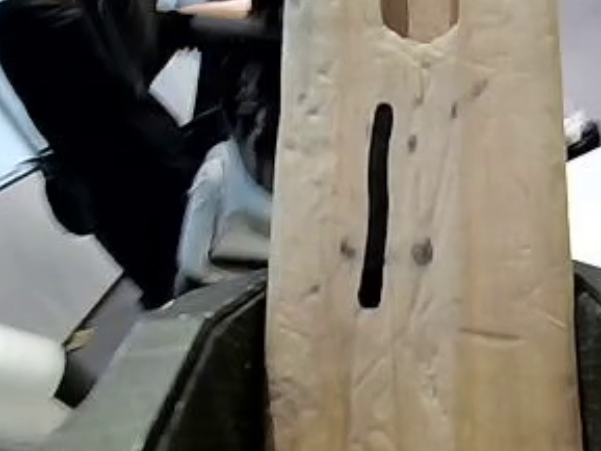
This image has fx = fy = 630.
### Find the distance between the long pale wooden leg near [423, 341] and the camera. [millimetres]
75 millimetres

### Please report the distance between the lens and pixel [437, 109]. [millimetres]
78 millimetres

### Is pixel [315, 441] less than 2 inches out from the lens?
no

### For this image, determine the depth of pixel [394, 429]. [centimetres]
7.6 centimetres

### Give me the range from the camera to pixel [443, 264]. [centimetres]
7.4 centimetres

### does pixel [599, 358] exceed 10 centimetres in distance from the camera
no

